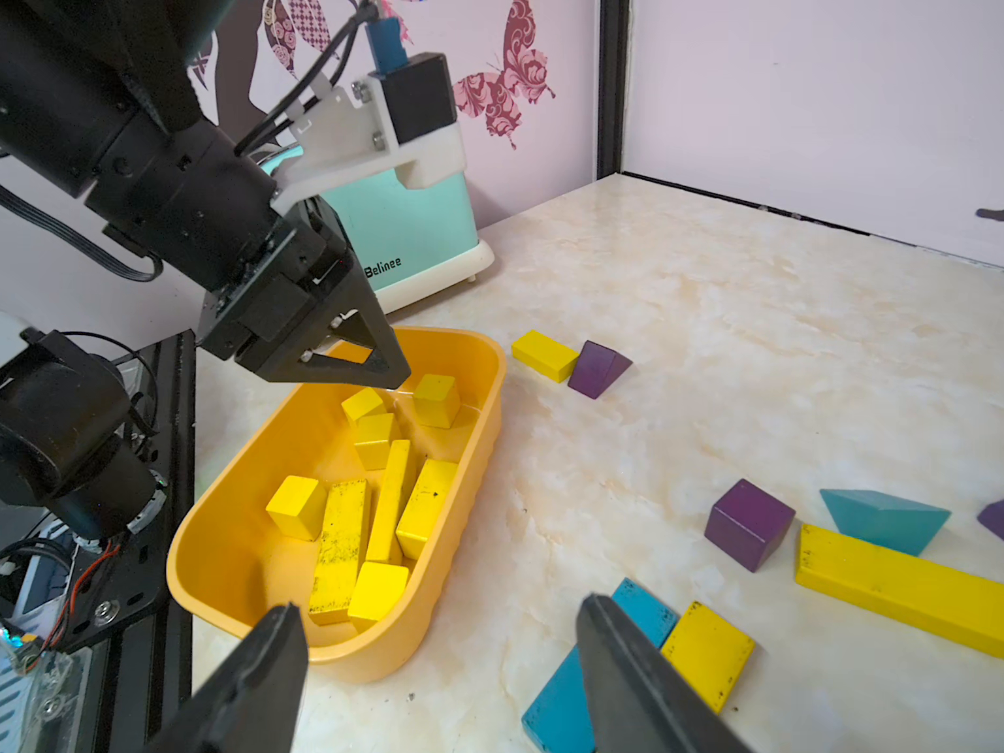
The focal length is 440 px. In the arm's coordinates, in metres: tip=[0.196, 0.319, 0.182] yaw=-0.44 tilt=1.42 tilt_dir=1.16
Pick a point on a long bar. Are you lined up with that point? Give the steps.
Long bar: pixel (929, 601)
Going straight down, the gripper lands: below the picture
Error right in the picture ≈ 0.208 m
Error up in the picture ≈ 0.067 m
Picture right, in the arm's axes = (cos(yaw), sin(yaw)) = (cos(-0.44), sin(-0.44)) = (0.905, -0.426)
Picture up, in the arm's axes = (-sin(yaw), cos(yaw)) = (0.426, 0.905)
Move = error right · picture right + error up · picture up = 0.208 · (0.905, -0.426) + 0.067 · (0.426, 0.905) = (0.217, -0.028) m
New position = tip + move = (0.196, 0.319) + (0.217, -0.028) = (0.413, 0.291) m
Length of the move = √(0.217² + (-0.028)²) = 0.219 m
Lined up (within 0.02 m)? 0.219 ≥ 0.02, so no
